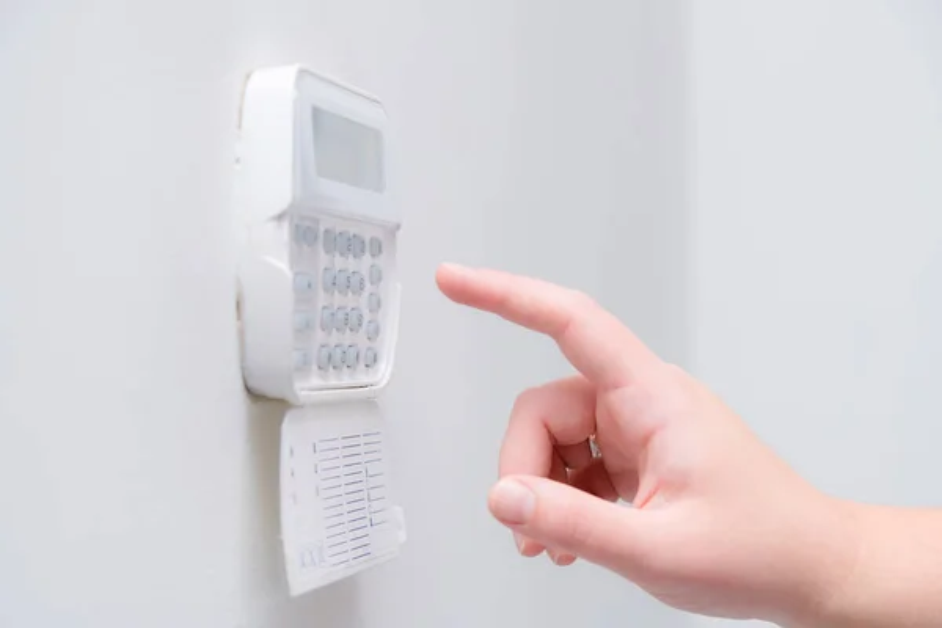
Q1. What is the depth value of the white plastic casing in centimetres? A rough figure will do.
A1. 65 centimetres

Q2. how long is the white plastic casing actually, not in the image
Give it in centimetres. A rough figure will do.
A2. 15 centimetres

